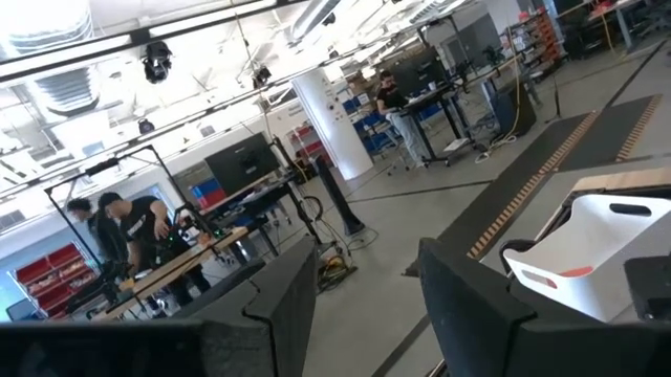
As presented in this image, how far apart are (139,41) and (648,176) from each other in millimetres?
2674

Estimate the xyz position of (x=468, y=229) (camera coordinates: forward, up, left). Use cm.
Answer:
(276.0, -31.1, -105.5)

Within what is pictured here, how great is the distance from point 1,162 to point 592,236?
5.33 metres

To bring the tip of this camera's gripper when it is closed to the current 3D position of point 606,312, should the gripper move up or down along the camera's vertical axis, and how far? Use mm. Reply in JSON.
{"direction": "down", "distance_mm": 135}

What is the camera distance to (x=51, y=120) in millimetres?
3940

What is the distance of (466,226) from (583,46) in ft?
14.26

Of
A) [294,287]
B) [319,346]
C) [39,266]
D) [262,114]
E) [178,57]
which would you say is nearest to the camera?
[294,287]

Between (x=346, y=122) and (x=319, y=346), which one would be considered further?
(x=346, y=122)

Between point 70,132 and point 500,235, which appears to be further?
point 70,132

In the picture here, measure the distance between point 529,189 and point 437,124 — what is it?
294.3 centimetres

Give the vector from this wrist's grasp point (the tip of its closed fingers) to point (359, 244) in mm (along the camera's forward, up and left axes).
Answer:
(3548, -548, -210)

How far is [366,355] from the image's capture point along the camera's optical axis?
77.82 inches

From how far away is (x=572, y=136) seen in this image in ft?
10.94

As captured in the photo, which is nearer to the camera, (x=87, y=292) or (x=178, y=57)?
(x=87, y=292)

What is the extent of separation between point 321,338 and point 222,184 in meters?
1.79

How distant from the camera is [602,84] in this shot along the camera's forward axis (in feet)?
14.11

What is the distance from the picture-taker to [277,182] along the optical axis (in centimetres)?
356.1

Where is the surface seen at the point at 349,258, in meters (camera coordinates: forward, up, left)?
(3.444, -0.672, -0.112)

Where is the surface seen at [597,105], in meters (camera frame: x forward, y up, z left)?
(3.719, 0.959, -2.862)

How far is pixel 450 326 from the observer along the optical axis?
8.3cm

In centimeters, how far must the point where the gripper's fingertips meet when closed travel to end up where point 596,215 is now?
61.5

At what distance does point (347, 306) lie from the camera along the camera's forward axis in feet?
8.55

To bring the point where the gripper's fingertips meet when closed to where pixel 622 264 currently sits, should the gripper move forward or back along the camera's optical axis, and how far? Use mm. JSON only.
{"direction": "forward", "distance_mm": 316}

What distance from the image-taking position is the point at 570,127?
3576 millimetres

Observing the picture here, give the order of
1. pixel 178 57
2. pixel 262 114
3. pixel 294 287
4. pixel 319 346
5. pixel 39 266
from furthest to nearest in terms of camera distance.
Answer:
pixel 262 114
pixel 178 57
pixel 39 266
pixel 319 346
pixel 294 287

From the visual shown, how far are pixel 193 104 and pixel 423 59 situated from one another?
11.369ft

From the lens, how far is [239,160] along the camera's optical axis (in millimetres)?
3440
